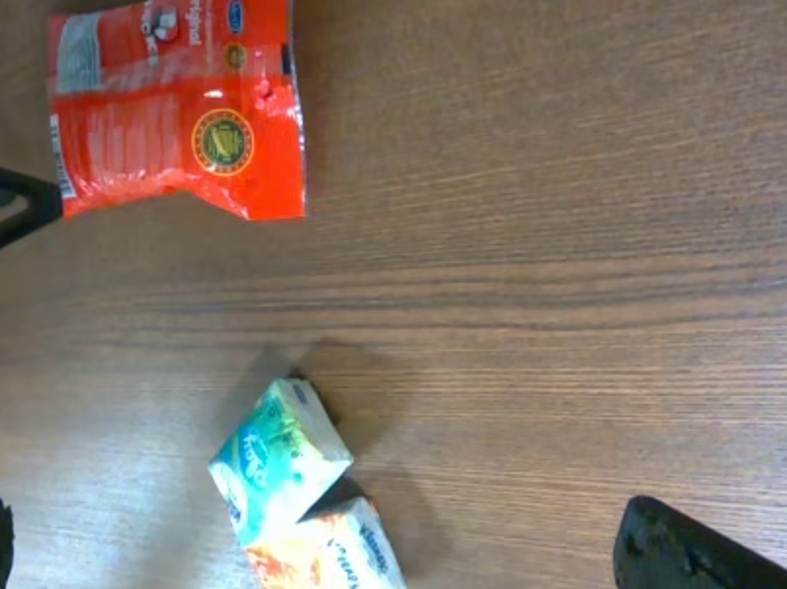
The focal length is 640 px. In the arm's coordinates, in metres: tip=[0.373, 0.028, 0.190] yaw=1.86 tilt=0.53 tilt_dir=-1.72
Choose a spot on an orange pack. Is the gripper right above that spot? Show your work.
Orange pack: at (170, 84)
Going straight down, the gripper lands at: (533, 292)
Gap right in the picture ≈ -0.160 m
Gap up in the picture ≈ 0.087 m
Picture right, in the arm's axes = (cos(yaw), sin(yaw)) = (cos(1.86), sin(1.86)) = (-0.285, 0.958)
Picture up, in the arm's axes = (-sin(yaw), cos(yaw)) = (-0.958, -0.285)
Move = gap right × picture right + gap up × picture up = -0.160 × (-0.285, 0.958) + 0.087 × (-0.958, -0.285) = (-0.038, -0.178) m
Goal = tip + move = (0.373, 0.028) + (-0.038, -0.178) = (0.335, -0.150) m
Distance to move = √((-0.038)² + (-0.178)²) = 0.182 m
Lined up (within 0.02 m)? 0.182 ≥ 0.02, so no
